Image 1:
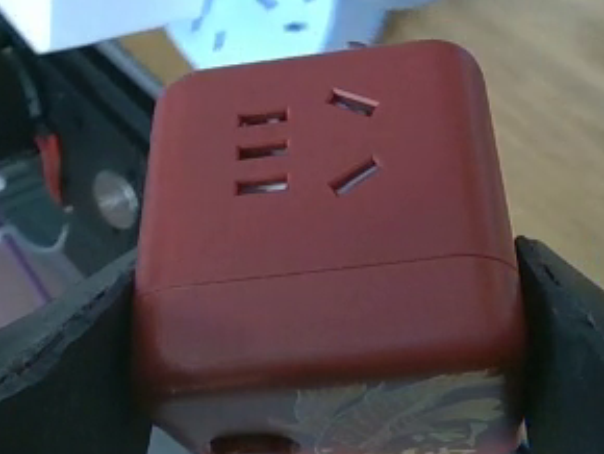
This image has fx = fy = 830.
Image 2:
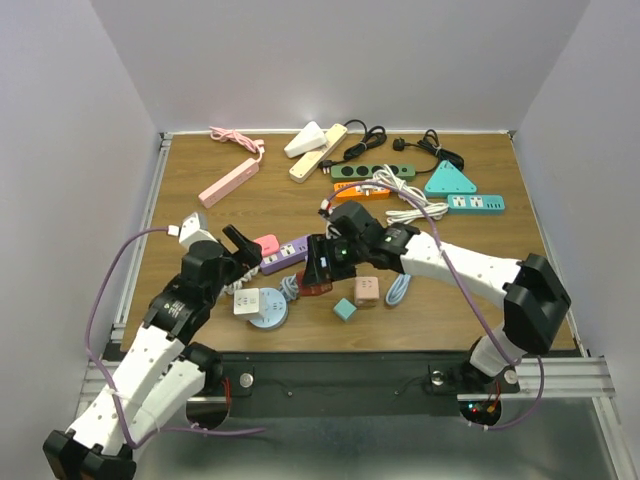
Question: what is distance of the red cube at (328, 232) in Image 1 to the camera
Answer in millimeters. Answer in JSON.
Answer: {"value_mm": 118}

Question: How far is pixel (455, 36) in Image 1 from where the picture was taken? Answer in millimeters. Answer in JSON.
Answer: {"value_mm": 256}

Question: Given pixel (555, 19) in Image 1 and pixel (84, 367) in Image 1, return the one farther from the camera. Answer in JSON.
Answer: {"value": "pixel (555, 19) in Image 1"}

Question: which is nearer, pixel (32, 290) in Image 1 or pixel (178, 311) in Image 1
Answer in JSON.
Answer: {"value": "pixel (178, 311) in Image 1"}

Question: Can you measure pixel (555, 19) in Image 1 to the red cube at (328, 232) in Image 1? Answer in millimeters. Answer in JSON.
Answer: {"value_mm": 147}

